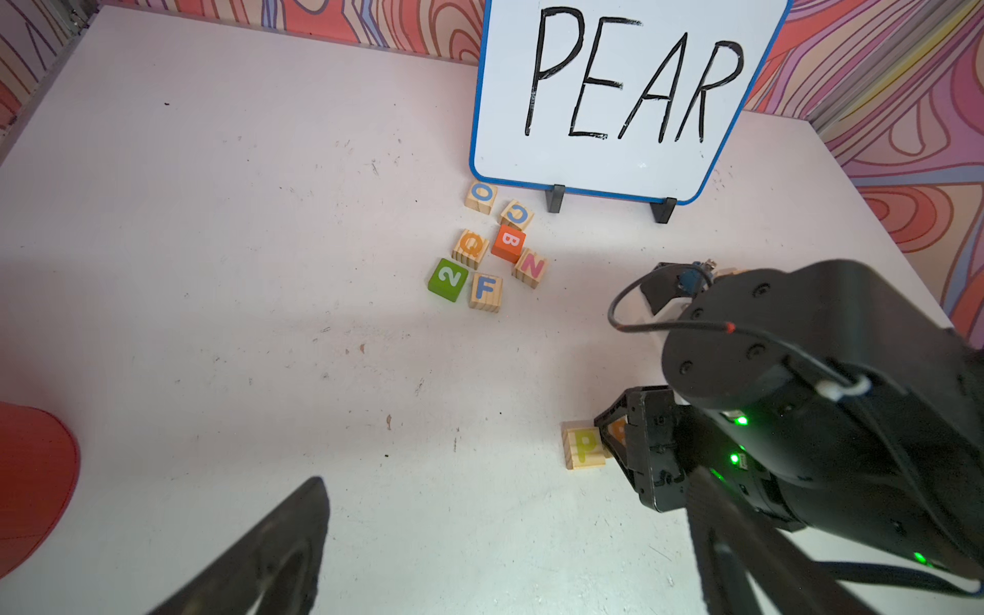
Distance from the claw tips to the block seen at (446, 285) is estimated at 0.245 m.
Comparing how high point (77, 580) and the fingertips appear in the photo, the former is lower.
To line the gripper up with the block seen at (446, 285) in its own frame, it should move 0.045 m left and 0.046 m down.
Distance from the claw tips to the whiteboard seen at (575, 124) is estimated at 0.371 m.
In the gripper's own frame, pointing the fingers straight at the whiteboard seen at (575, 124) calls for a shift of 0.089 m right and 0.080 m up.
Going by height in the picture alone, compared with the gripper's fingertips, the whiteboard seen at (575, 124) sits higher.
